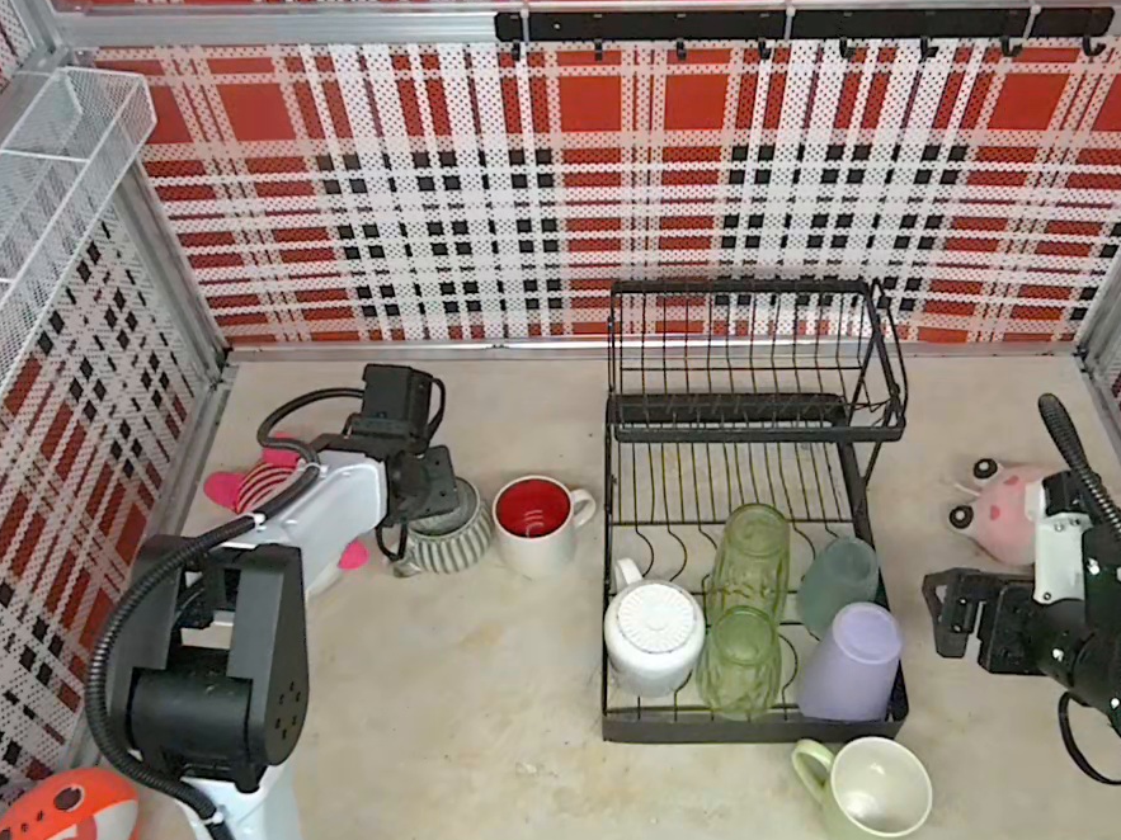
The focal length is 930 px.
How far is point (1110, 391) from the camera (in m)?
1.247
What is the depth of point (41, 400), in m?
0.923
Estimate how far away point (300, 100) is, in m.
1.003
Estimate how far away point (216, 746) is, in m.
0.519
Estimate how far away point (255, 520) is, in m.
0.568
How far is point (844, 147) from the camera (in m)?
1.061
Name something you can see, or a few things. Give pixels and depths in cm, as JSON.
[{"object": "white ceramic mug", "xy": [655, 631], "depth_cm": 85.3}, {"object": "green transparent glass mug", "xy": [738, 664], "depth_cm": 84.8}, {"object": "white mug red inside", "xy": [536, 519], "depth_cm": 103.4}]
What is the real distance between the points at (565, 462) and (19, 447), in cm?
55.8
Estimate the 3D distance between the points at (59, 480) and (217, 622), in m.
0.505
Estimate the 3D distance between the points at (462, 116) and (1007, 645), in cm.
76.3
